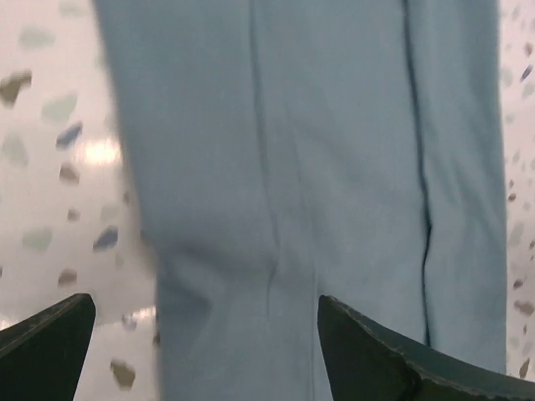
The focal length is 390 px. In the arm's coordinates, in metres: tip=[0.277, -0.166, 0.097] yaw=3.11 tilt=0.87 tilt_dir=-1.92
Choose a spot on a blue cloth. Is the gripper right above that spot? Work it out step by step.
Blue cloth: pixel (312, 140)
Going straight down, the gripper lands at: (161, 278)
Error right in the image ≈ 0.100 m
Error up in the image ≈ 0.088 m
Image right, in the arm's axes = (cos(yaw), sin(yaw)) = (cos(3.11), sin(3.11)) = (-1.000, 0.032)
Image up, in the arm's axes = (-sin(yaw), cos(yaw)) = (-0.032, -1.000)
Move = error right × image right + error up × image up = 0.100 × (-1.000, 0.032) + 0.088 × (-0.032, -1.000) = (-0.103, -0.085) m
Target = tip + move = (0.277, -0.166) + (-0.103, -0.085) = (0.174, -0.251) m
Length of the move = √((-0.103)² + (-0.085)²) = 0.134 m
Lined up (within 0.02 m)? 0.134 ≥ 0.02, so no
